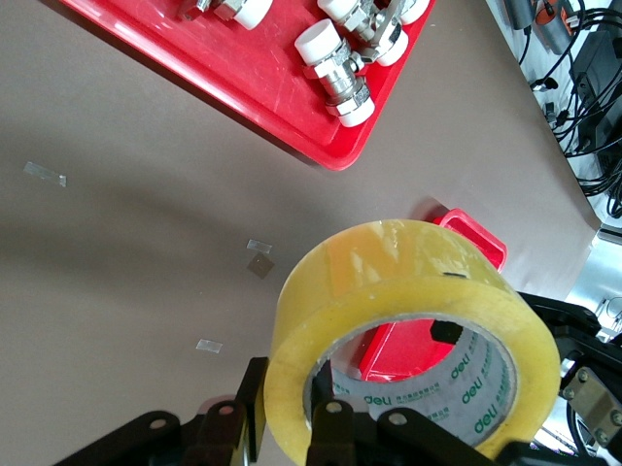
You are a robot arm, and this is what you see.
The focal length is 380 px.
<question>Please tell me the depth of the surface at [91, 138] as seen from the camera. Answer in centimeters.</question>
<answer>30.8cm</answer>
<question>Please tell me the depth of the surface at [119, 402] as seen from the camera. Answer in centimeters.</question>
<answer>39.7cm</answer>
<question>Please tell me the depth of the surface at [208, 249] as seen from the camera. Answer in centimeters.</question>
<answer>40.1cm</answer>
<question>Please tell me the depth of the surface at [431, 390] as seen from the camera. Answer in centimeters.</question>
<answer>17.8cm</answer>
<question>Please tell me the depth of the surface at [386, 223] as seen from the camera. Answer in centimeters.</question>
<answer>15.0cm</answer>
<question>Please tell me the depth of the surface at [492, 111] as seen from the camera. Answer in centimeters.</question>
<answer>60.9cm</answer>
